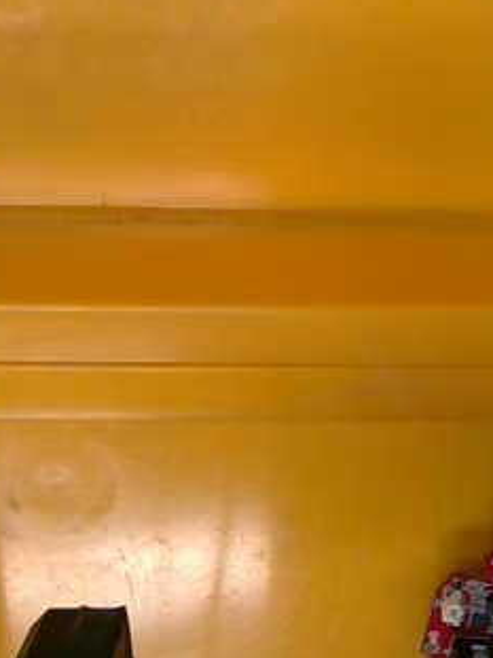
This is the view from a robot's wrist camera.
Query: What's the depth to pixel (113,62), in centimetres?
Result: It's about 23.5 centimeters away.
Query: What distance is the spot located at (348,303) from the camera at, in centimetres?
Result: 19.3 centimeters from the camera.
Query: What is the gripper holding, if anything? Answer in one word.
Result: Nothing
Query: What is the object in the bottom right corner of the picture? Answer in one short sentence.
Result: It is a red circuit board with small electronic parts on it.
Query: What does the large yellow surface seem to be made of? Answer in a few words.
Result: Plastic or painted metal
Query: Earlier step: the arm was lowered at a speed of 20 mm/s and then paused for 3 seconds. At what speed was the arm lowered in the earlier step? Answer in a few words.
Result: 20 mm/s
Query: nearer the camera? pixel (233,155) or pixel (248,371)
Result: Pixel (248,371) is in front.
